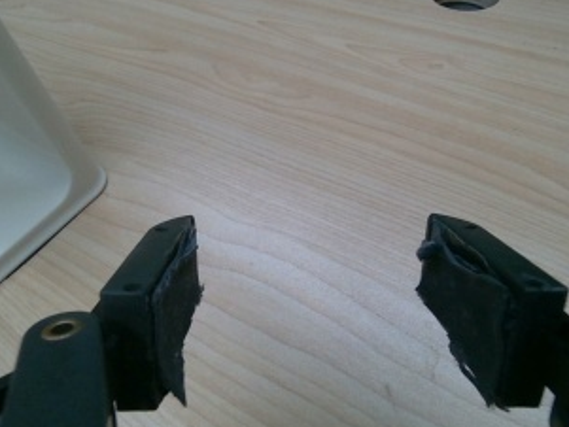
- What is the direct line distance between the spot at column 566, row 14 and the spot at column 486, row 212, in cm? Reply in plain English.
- Estimated: 19.1 centimeters.
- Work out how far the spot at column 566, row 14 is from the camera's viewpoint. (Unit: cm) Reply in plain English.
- Estimated at 28.2 centimeters.
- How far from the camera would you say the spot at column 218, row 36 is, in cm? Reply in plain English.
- I'd say 30.0 centimeters.
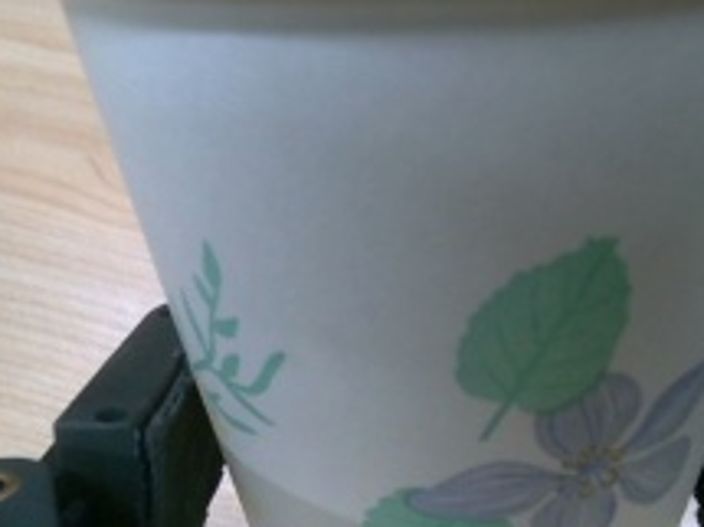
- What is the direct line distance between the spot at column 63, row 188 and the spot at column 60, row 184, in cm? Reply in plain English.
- Estimated: 0.2 centimeters.
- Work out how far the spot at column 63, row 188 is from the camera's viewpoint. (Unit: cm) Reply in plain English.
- Estimated at 23.0 centimeters.
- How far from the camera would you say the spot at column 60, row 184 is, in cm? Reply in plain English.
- I'd say 23.1 centimeters.
